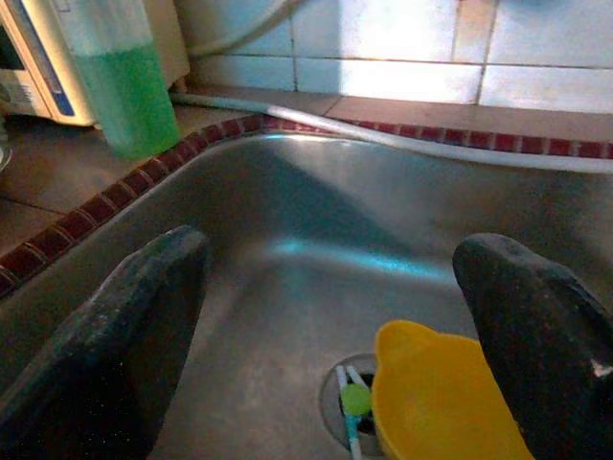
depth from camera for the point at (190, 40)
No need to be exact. 0.45m
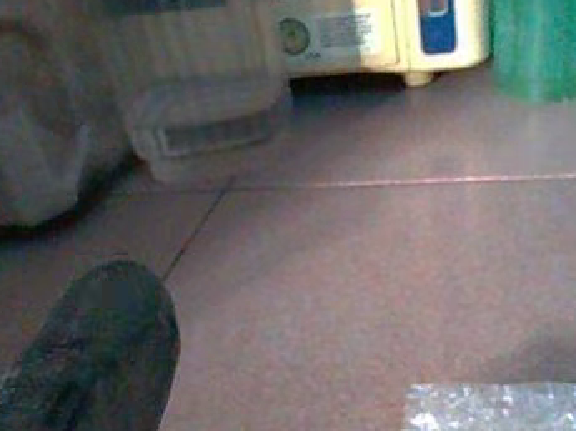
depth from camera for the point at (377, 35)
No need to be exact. 0.37m
